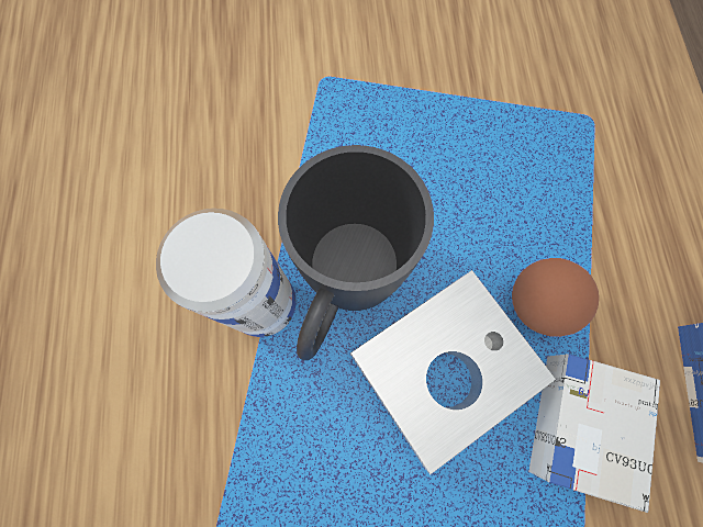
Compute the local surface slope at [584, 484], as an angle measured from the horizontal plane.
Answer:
0°.
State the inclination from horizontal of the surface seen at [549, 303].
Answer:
37°.
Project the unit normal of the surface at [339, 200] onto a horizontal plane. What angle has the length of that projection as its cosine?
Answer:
4°.
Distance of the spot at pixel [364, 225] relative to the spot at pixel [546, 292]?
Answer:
146 millimetres.
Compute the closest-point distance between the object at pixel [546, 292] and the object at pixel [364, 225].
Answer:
79 millimetres.
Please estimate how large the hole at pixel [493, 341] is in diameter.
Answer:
14 millimetres.
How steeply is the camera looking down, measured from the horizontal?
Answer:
75°.
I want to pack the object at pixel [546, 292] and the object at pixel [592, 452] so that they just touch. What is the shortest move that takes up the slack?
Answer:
12 millimetres.
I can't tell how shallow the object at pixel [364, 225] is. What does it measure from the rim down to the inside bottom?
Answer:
104 millimetres.
